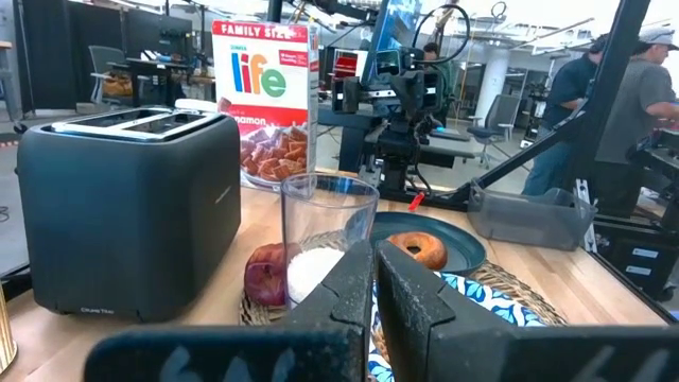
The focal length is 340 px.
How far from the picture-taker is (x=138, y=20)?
14.188 ft

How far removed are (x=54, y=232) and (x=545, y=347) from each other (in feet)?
1.191

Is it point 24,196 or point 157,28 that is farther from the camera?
point 157,28

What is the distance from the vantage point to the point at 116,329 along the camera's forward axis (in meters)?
0.317

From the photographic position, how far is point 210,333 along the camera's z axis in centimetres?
3.5

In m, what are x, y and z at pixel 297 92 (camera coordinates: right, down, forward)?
(-0.080, -0.181, 0.612)

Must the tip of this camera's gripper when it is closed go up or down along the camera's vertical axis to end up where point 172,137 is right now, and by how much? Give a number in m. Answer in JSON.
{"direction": "up", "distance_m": 0.071}

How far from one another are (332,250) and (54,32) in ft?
18.118

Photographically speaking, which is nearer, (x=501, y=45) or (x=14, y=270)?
(x=14, y=270)

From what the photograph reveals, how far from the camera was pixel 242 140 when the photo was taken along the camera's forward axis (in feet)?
2.277

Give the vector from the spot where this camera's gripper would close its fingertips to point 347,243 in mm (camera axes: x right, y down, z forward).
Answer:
(-6, 20, 167)

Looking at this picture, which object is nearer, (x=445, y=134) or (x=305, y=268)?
(x=305, y=268)

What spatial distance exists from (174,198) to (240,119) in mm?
414

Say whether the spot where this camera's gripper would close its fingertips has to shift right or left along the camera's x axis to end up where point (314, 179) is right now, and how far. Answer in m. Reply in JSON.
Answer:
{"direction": "left", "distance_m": 0.037}

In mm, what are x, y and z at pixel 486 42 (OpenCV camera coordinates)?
(1746, -1838, 4140)

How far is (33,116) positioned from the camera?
13.406ft

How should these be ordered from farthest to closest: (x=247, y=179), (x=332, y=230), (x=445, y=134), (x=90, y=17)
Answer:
(x=90, y=17) > (x=445, y=134) > (x=247, y=179) > (x=332, y=230)

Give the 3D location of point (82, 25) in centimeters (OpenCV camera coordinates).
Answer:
(-326.5, -211.2, 425.9)

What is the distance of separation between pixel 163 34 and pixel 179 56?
30.2 cm

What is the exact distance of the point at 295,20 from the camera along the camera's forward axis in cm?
120.8

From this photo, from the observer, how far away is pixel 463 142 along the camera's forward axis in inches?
51.72

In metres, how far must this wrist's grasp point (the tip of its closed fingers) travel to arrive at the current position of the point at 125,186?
0.250

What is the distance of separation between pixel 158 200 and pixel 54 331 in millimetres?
160

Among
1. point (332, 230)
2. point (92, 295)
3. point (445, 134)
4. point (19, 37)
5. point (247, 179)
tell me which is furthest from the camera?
point (19, 37)

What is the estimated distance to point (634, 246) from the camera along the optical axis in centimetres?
71.4

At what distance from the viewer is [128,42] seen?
4413mm

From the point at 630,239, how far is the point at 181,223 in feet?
2.806
